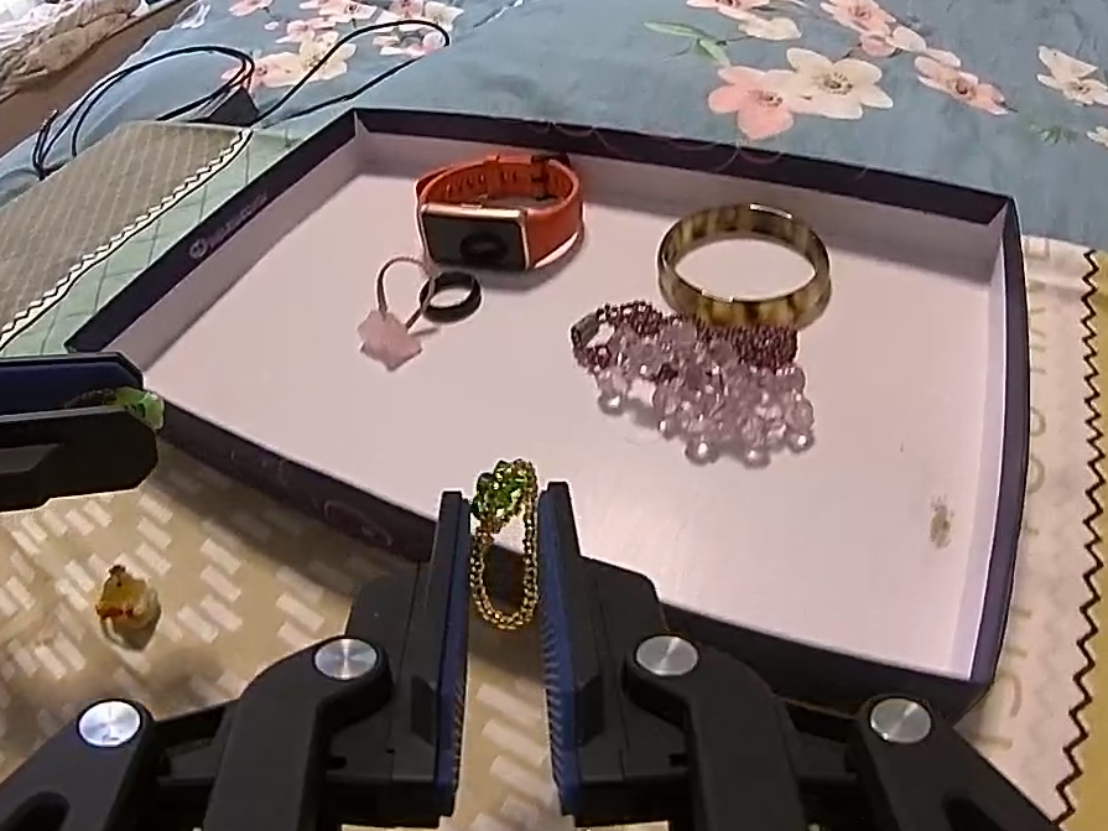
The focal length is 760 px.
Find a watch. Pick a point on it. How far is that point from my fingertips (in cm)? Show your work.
Where the fingertips would meet: at (503, 537), depth ≈ 12.9 cm
Watch: at (499, 212), depth ≈ 27.2 cm
Ahead = object depth − fingertip depth = 27.2 − 12.9 = 14.3 cm
Right of the fingertips ≈ 0.0 cm
Down from the fingertips ≈ -7.8 cm
Straight-line distance = √(ahead² + right² + down²) = √(14.3² + 0.0² + (-7.8)²) = 16.3 cm
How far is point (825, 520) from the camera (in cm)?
18.3
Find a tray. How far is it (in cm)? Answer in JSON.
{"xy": [1005, 410], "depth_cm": 17.6}
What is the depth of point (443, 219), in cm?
28.0
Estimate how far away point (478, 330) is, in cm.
26.4
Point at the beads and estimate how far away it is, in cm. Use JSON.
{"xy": [690, 373], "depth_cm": 22.6}
